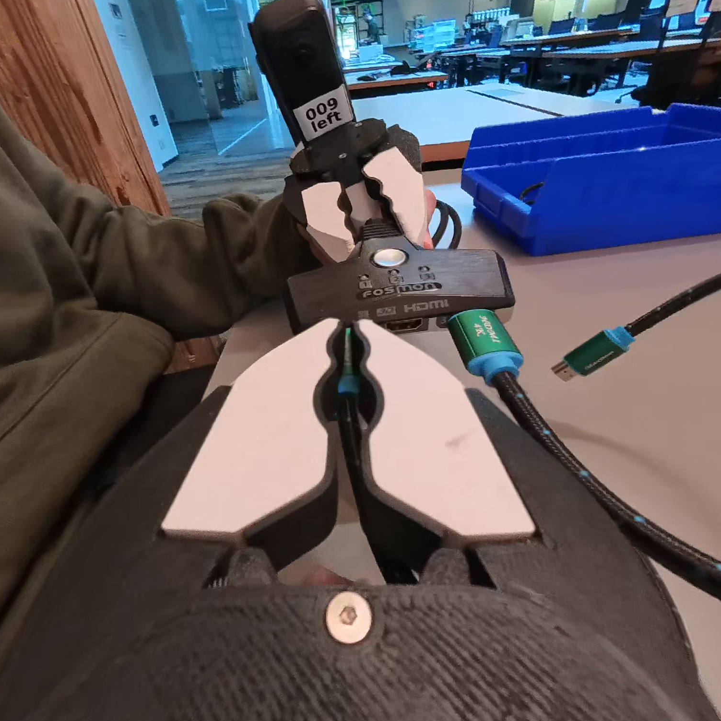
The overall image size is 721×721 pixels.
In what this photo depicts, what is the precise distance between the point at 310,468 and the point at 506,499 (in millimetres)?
36

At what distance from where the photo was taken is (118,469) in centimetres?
25.9

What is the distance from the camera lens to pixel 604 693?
1.81 inches

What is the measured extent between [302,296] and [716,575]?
0.464 feet

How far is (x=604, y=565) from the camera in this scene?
0.203ft

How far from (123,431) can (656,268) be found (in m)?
0.51

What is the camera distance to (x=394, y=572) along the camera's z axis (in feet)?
0.60

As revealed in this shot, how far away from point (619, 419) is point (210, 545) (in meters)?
0.26

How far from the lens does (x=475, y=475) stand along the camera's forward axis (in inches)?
2.96

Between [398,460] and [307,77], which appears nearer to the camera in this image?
[398,460]

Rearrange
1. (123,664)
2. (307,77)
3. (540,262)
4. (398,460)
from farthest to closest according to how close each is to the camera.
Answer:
(540,262) → (307,77) → (398,460) → (123,664)

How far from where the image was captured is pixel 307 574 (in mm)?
186

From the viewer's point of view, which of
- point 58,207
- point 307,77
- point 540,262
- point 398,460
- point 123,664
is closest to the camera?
point 123,664

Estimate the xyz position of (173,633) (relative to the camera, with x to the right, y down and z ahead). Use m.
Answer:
(-0.023, 0.034, 0.049)

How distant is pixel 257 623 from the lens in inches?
1.98

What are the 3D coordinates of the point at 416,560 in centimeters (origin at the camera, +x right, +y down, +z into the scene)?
(1.0, 3.7, 7.3)

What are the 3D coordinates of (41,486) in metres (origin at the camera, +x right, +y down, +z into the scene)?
(-0.174, 0.068, 0.207)

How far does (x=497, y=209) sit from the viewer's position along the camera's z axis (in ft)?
1.48

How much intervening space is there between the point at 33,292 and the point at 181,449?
26.5 centimetres

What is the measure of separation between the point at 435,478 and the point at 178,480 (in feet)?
0.16

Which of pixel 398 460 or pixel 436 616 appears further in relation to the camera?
pixel 398 460

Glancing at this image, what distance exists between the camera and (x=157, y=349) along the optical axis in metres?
0.33

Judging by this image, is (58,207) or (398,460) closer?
(398,460)
